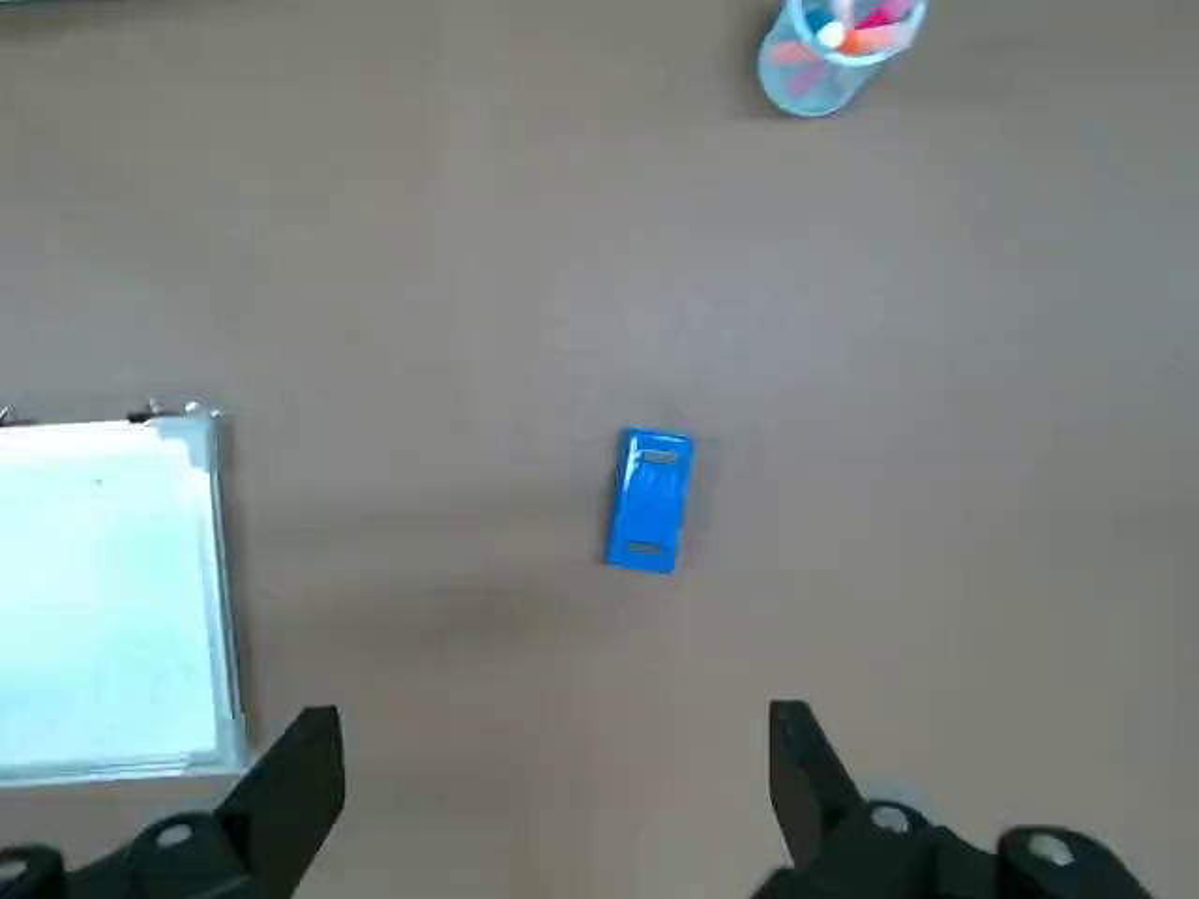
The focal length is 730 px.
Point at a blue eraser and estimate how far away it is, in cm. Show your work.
Location: (656, 459)
Endpoints: (639, 570), (659, 433)
Apparent span = √((659 − 639)² + (570 − 433)²) = 138 px
Real span ≈ 10.9 cm
Depth = focal length × real span ÷ apparent span = 730 × 10.9 ÷ 138 = 57.7 cm
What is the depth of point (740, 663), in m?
0.600
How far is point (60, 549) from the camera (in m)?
0.579
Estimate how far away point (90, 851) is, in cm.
60.8
